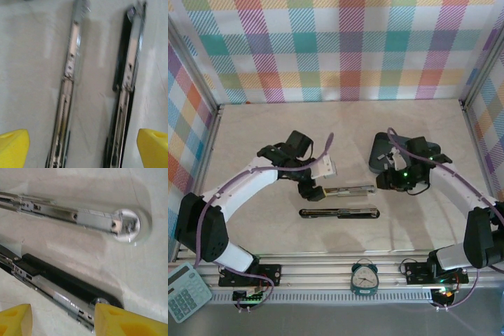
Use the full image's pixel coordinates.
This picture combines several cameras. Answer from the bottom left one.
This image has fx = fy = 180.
fingertip-to-silvery bar near 53,214 lateral offset (centimetres; count right as positive)	-1
Camera frame vertical offset sign from the gripper's centerline for the silvery bar near 53,214	up
the silvery bar near 53,214 ahead of fingertips along the gripper's axis (centimetres)	12
